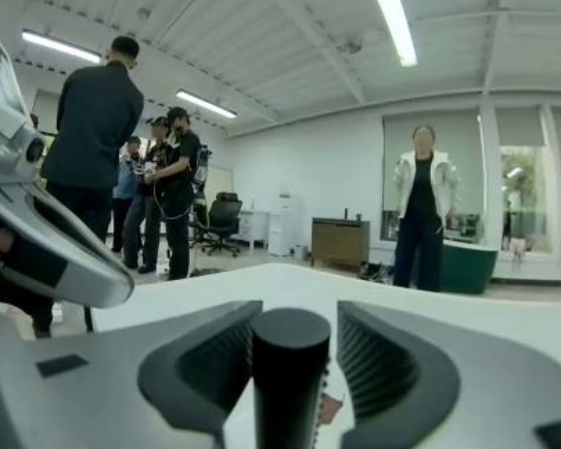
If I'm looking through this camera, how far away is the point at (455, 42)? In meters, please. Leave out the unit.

1.34

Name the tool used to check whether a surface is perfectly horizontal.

a spirit level

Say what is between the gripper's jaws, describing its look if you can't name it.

a dark cylindrical object

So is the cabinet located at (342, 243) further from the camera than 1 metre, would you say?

yes

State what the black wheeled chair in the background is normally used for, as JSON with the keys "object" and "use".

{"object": "office chair", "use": "sitting at a desk"}

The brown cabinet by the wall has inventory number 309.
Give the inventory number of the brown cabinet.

309

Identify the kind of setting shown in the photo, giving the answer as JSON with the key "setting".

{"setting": "indoor workspace"}

